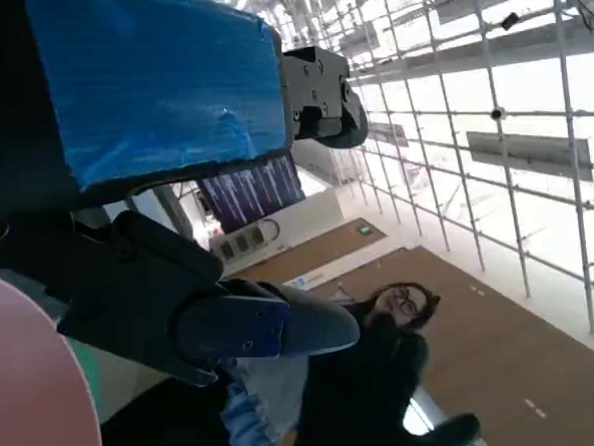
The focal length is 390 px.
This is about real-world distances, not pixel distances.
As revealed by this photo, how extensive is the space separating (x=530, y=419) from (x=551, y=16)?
224.9 centimetres

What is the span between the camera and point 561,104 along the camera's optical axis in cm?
246.8

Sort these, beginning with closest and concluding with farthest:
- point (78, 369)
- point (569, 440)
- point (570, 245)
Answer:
point (78, 369)
point (569, 440)
point (570, 245)

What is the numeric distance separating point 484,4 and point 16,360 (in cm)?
324.9

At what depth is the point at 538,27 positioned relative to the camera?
7.885 ft

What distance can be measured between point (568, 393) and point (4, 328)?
248.6 cm

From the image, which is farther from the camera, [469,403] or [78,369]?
[469,403]

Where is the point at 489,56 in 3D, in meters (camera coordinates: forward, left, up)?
(2.819, -1.385, 1.198)

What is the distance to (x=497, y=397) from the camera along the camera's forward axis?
209.8 centimetres

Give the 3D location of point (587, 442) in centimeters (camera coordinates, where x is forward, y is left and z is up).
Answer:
(177.9, -131.0, -99.0)

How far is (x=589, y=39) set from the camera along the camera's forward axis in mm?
2134

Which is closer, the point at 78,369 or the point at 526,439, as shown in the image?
the point at 78,369

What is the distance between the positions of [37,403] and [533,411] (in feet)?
7.621

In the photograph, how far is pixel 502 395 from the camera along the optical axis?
6.898ft

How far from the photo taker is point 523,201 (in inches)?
121.29

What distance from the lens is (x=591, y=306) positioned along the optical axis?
8.246 ft

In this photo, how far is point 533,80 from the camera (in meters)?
2.581

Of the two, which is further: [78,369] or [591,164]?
[591,164]

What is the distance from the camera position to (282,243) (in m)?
4.768

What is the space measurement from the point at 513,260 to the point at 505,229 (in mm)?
285

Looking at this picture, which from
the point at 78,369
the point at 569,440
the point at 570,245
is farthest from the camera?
the point at 570,245

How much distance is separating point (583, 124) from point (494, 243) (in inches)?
53.23

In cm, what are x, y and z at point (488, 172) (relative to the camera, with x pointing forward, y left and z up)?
(330.4, -160.8, 42.1)
